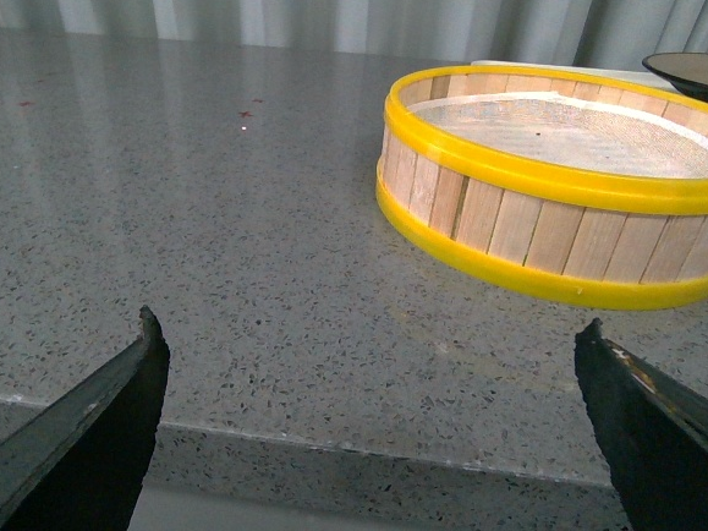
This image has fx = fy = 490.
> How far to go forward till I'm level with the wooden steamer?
11.7 cm forward.
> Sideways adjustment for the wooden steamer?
Should be 9.7 cm right.
